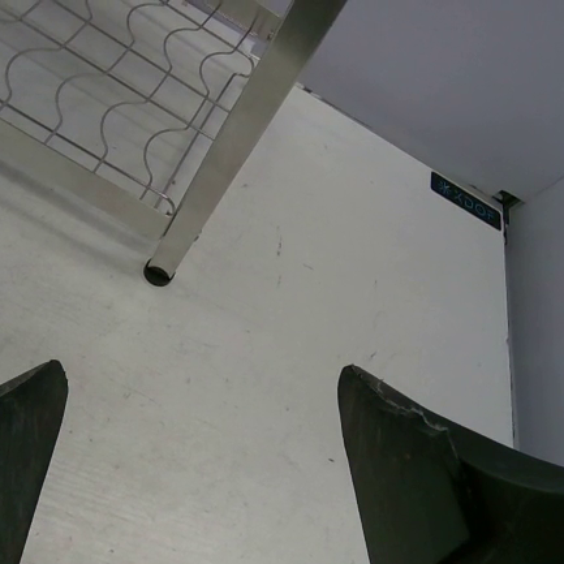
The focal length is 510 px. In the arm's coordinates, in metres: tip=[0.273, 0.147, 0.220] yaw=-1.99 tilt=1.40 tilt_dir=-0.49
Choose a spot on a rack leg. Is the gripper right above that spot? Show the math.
Rack leg: at (295, 29)
Spot straight below the gripper: (91, 492)
Offset right in the image ≈ 0.036 m
Offset up in the image ≈ 0.169 m
Image right, in the arm's axes = (cos(yaw), sin(yaw)) = (cos(-1.99), sin(-1.99)) = (-0.407, -0.913)
Image up, in the arm's axes = (-sin(yaw), cos(yaw)) = (0.913, -0.407)
Move = offset right · image right + offset up · image up = 0.036 · (-0.407, -0.913) + 0.169 · (0.913, -0.407) = (0.140, -0.102) m
Target = tip + move = (0.273, 0.147) + (0.140, -0.102) = (0.413, 0.045) m
Distance to move = √(0.140² + (-0.102)²) = 0.173 m
Lined up (within 0.02 m)? 0.173 ≥ 0.02, so no
